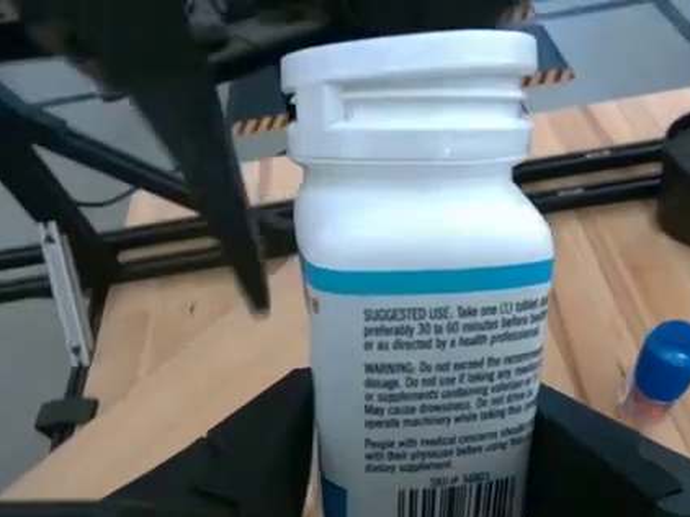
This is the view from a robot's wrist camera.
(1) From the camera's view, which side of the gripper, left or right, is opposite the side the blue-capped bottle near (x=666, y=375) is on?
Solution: Left
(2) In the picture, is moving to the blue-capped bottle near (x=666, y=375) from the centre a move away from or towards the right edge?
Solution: Towards
